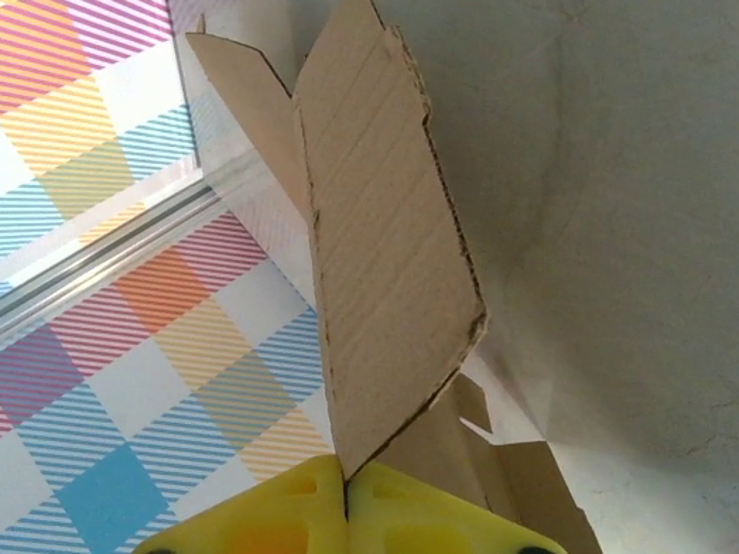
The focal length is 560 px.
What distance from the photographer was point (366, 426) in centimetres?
8.2

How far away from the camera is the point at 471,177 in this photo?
0.282 m

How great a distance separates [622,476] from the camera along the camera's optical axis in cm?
33.3

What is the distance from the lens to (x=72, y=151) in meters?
0.520

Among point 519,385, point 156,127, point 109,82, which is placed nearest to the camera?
point 519,385

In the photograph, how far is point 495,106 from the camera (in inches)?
9.52

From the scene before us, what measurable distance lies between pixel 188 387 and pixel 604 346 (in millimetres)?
493

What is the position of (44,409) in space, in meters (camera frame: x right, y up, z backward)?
(-0.366, -0.149, -0.600)

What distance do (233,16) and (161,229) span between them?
1.215 ft

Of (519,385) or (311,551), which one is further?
(519,385)

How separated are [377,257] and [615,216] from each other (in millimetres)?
169

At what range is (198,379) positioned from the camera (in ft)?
2.108

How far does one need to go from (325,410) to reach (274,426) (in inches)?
2.44

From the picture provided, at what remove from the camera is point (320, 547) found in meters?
0.064

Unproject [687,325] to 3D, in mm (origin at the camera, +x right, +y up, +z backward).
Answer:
(128, -20, -230)

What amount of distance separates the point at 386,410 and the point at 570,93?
6.78 inches

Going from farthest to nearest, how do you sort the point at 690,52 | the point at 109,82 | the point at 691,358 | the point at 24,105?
the point at 109,82 > the point at 24,105 > the point at 691,358 > the point at 690,52

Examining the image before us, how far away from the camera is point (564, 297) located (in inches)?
11.03

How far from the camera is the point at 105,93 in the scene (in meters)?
0.493

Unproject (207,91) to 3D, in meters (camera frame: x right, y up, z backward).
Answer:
(-0.149, 0.170, -0.499)

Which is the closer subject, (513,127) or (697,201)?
(697,201)

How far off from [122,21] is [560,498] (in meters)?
0.477
